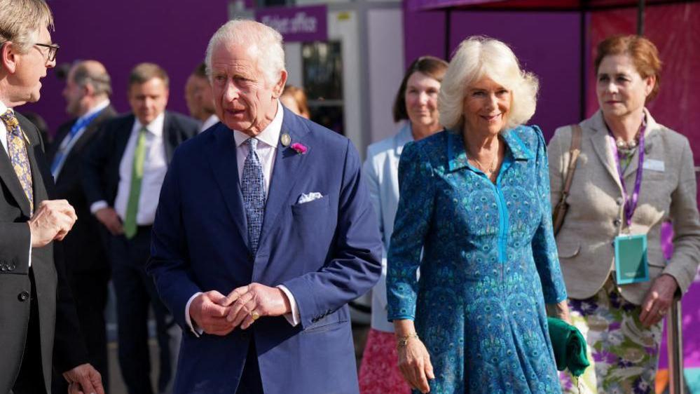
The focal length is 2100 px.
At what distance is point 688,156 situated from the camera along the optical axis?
977cm

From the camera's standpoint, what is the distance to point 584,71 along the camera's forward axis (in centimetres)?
1728

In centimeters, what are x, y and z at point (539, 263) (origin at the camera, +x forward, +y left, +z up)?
(789, -71, -25)

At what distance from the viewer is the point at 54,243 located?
280 inches

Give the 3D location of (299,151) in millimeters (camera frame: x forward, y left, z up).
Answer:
(6633, 159, 143)

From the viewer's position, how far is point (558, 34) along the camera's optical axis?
57.9 ft

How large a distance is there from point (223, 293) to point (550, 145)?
358cm

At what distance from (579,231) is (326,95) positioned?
1114 cm

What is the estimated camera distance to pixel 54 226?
6.06m

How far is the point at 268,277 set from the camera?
6.41 m

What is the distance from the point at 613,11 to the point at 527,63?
1.49m

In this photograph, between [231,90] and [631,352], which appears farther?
[631,352]

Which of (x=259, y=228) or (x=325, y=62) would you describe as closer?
(x=259, y=228)

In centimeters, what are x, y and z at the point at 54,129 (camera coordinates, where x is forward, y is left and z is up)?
(2295, 323, 74)

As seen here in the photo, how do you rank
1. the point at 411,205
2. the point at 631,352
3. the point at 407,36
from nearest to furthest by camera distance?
the point at 411,205 < the point at 631,352 < the point at 407,36

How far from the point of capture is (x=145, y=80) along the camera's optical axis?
563 inches

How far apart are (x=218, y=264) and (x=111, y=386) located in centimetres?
954

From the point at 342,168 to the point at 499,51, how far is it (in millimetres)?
1165

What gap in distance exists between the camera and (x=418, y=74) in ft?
34.4

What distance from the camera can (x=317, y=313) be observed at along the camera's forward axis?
20.9ft

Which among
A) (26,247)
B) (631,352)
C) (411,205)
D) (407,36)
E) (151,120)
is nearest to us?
(26,247)

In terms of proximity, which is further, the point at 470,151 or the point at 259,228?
the point at 470,151

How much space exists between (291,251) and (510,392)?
1266 millimetres
